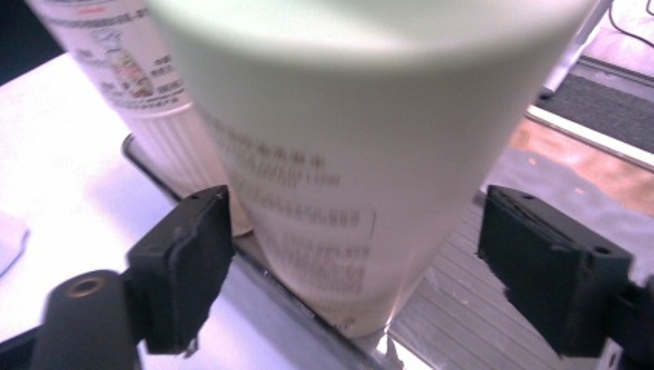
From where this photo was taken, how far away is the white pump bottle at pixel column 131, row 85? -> It's 117 mm away.
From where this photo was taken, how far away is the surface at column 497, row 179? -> It's 224 mm away.
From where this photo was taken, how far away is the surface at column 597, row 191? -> It's 183 mm away.
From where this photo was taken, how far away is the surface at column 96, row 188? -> It's 255 mm away.
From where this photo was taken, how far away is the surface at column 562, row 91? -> It's 1179 mm away.
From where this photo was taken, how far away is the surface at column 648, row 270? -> It's 188 mm away.
